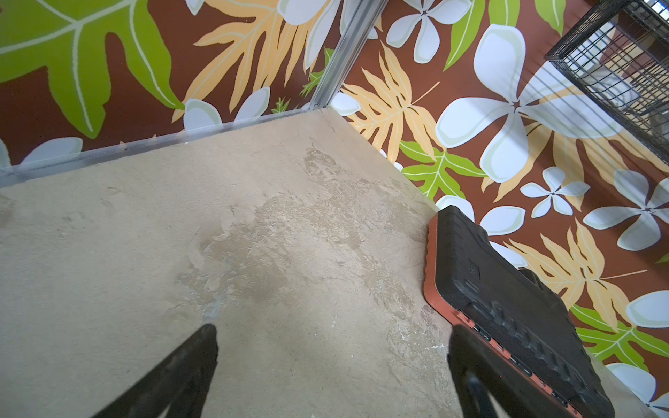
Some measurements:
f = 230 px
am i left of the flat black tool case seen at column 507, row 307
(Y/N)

Y

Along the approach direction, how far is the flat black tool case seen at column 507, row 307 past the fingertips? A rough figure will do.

The gripper's remaining advance to be level with the flat black tool case seen at column 507, row 307 is 15 cm.

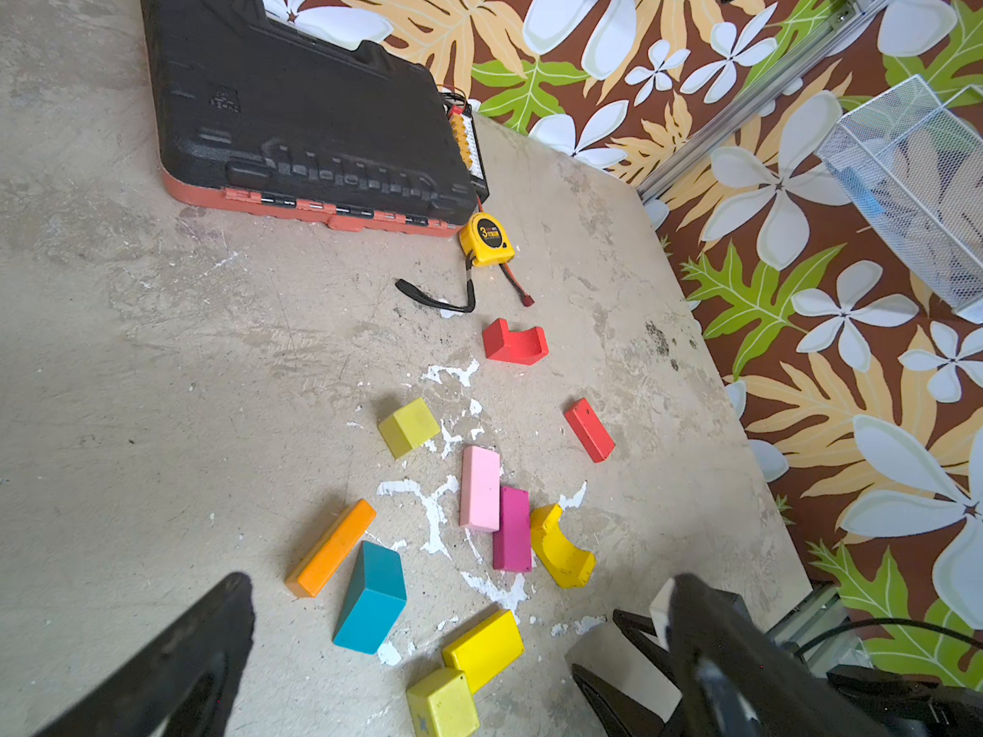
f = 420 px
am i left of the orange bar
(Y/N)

N

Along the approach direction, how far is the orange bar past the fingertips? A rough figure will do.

The gripper's remaining advance to be level with the orange bar is 12 cm.

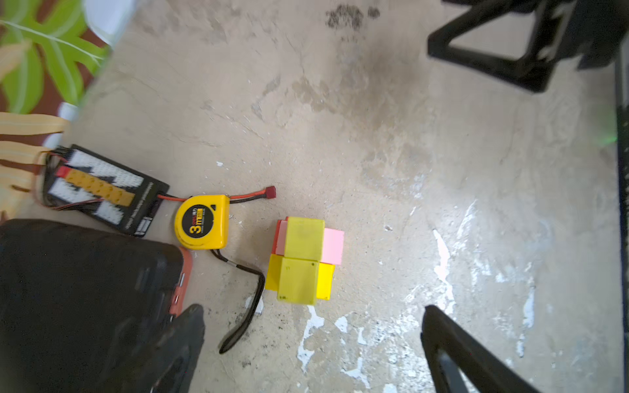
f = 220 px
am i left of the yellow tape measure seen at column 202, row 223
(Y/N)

N

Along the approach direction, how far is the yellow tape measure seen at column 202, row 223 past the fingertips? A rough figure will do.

The gripper's remaining advance to be level with the yellow tape measure seen at column 202, row 223 is 14 cm.

